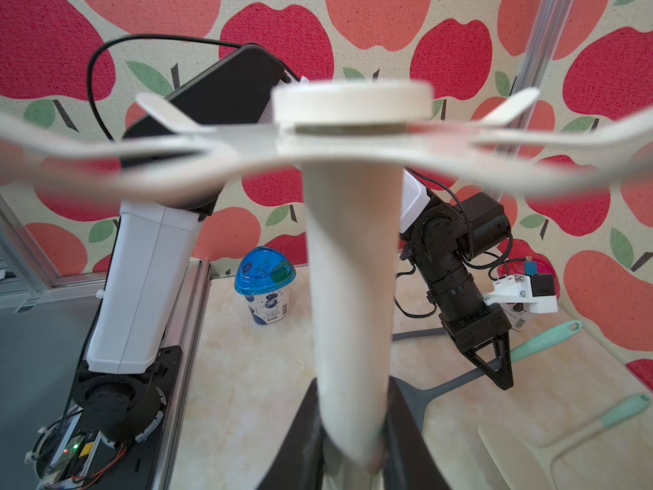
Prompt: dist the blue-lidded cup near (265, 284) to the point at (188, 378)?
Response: Close to 17.4 cm.

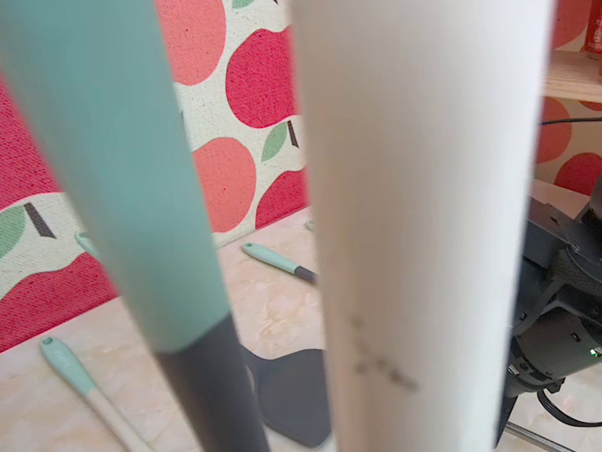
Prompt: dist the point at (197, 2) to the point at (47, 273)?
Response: Close to 33.8 cm.

